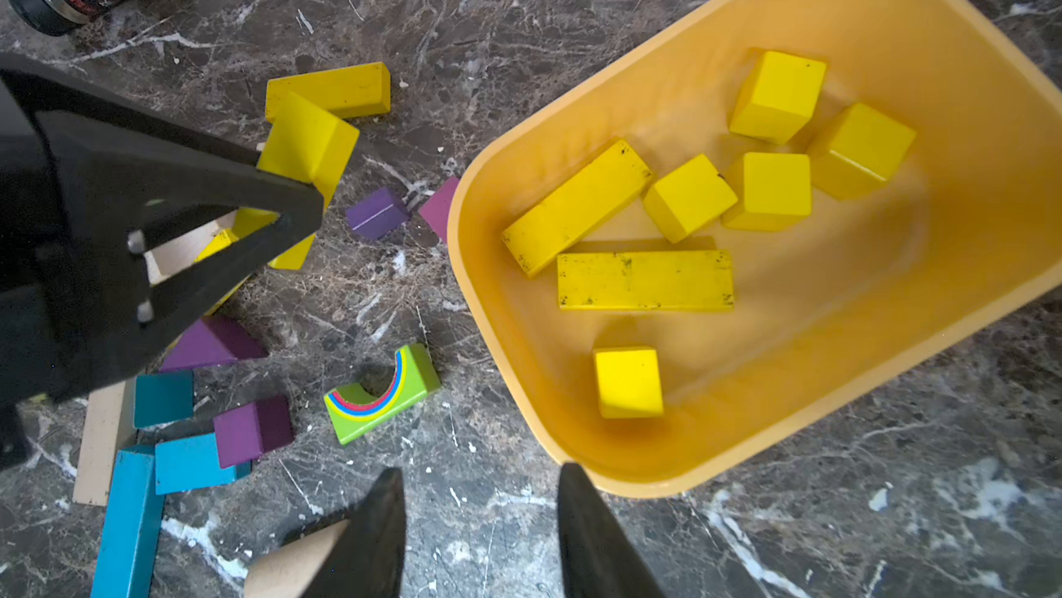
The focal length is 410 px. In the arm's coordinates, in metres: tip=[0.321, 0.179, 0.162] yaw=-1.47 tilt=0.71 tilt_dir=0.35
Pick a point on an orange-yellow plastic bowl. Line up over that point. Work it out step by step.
Orange-yellow plastic bowl: at (908, 19)
Spot straight below the gripper: (521, 426)
Error right in the image ≈ 0.179 m
Error up in the image ≈ 0.169 m
Image right, in the arm's axes = (cos(yaw), sin(yaw)) = (cos(-1.47), sin(-1.47)) = (0.101, -0.995)
Image up, in the arm's axes = (-sin(yaw), cos(yaw)) = (0.995, 0.101)
Move = error right * image right + error up * image up = 0.179 * (0.101, -0.995) + 0.169 * (0.995, 0.101) = (0.186, -0.161) m
Target = tip + move = (0.321, 0.179) + (0.186, -0.161) = (0.507, 0.018) m
Length of the move = sqrt(0.186^2 + (-0.161)^2) = 0.246 m
Lined up already (within 0.02 m)? 0.246 >= 0.02, so no
